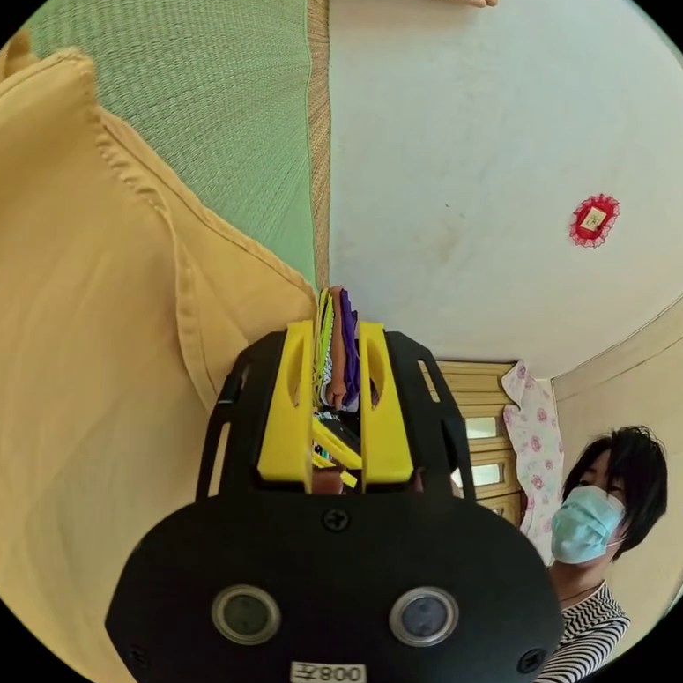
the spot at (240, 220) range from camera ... 21.4 cm
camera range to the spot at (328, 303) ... 103.6 cm
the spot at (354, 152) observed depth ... 66.2 cm
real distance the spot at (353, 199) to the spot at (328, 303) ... 43.1 cm
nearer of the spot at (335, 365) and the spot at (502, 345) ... The spot at (335, 365)
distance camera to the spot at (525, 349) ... 188.1 cm
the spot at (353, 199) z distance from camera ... 83.8 cm
